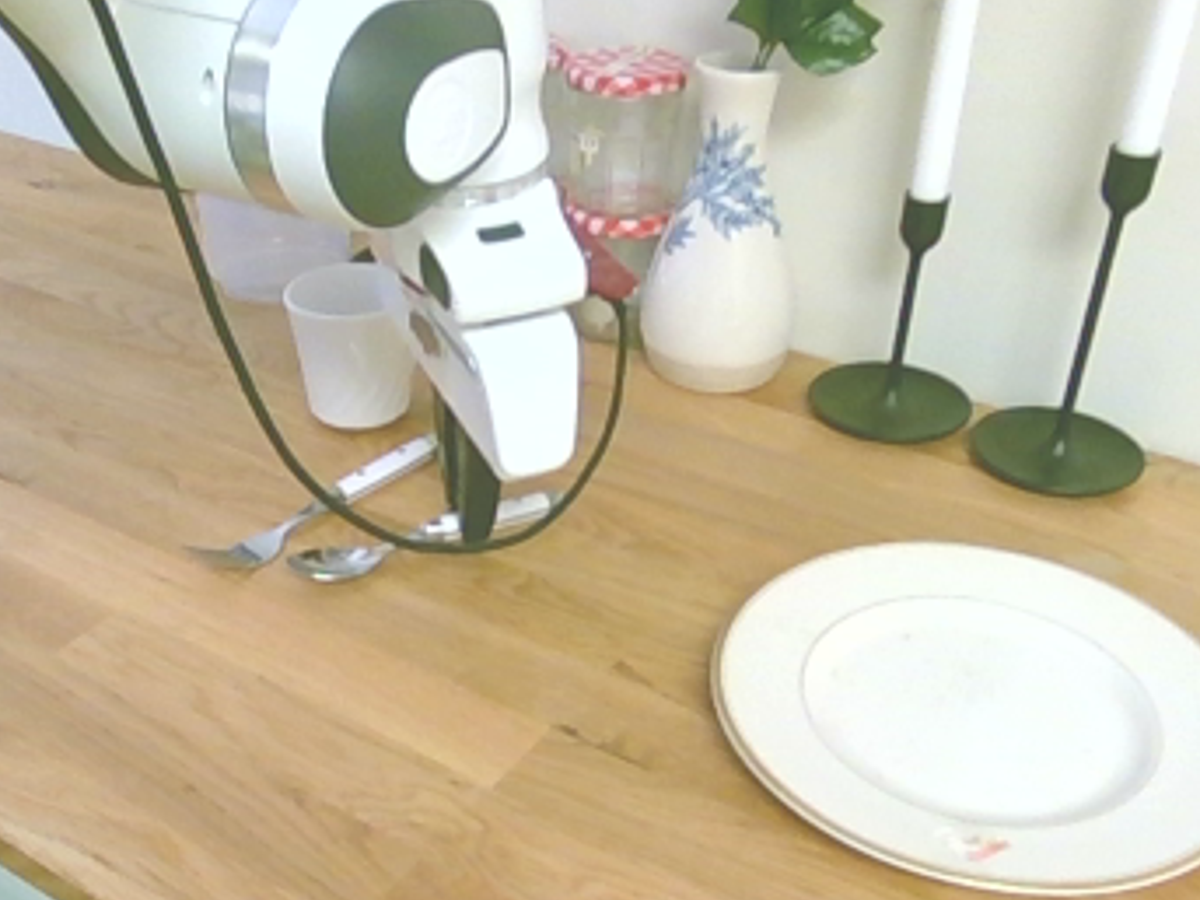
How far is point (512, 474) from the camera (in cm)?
64.4
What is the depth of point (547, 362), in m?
0.62
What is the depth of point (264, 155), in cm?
52.3
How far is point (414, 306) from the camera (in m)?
0.72
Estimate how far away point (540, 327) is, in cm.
61.7
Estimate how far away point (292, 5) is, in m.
0.51
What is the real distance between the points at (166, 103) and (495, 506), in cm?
29.0
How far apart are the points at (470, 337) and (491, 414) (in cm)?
3.5
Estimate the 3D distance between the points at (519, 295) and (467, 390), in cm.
7.3
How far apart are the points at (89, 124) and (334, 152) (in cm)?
12.2
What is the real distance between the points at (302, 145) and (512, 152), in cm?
12.9
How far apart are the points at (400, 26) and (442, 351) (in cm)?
20.0
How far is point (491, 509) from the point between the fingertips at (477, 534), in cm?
2.8
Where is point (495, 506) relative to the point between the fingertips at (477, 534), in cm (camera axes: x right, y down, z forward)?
1.0, -1.3, -2.5
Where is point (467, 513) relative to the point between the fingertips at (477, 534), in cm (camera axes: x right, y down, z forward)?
-0.5, -0.9, -2.9
